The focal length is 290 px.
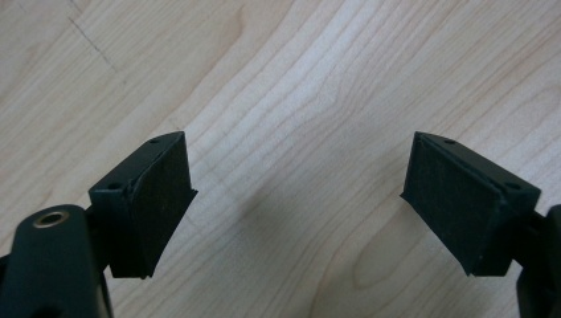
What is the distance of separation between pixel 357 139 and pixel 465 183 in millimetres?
48

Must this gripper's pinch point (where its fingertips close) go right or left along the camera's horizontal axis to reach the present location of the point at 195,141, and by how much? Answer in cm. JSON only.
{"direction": "left", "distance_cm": 4.4}

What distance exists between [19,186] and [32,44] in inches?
3.68

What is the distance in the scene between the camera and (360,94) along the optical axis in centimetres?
12.1

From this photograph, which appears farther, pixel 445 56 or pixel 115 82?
pixel 115 82

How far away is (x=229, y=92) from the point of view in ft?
0.446

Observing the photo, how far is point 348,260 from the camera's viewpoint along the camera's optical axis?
0.343ft

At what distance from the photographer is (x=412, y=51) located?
121 millimetres

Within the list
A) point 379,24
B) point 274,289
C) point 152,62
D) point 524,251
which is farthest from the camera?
point 152,62

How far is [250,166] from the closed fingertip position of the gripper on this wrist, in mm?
24

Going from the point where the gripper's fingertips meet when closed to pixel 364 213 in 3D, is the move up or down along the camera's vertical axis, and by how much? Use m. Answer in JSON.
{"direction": "down", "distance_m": 0.025}

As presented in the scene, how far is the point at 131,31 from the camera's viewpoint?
16.3 centimetres

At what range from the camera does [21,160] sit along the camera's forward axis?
154 mm

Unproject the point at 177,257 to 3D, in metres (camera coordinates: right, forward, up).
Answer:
(-0.043, 0.119, -0.041)

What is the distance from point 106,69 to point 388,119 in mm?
151

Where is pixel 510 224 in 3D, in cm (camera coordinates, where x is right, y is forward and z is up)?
(5.3, 6.5, -1.5)

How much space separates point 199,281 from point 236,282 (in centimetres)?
1.6

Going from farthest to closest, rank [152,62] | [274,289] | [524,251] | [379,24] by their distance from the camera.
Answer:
[152,62]
[379,24]
[274,289]
[524,251]

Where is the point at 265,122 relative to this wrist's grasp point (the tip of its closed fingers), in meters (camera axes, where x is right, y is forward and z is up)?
(-0.012, 0.019, 0.012)

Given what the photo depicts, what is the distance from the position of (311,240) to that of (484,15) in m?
0.117

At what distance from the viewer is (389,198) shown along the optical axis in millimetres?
107

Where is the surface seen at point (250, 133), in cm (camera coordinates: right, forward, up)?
(-1.3, 12.7, 1.2)

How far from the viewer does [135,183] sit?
0.230ft

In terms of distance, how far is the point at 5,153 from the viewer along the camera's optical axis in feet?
0.517

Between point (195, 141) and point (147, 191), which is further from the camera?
point (195, 141)

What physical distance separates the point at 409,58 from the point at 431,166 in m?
0.058

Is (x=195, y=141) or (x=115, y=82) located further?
(x=115, y=82)
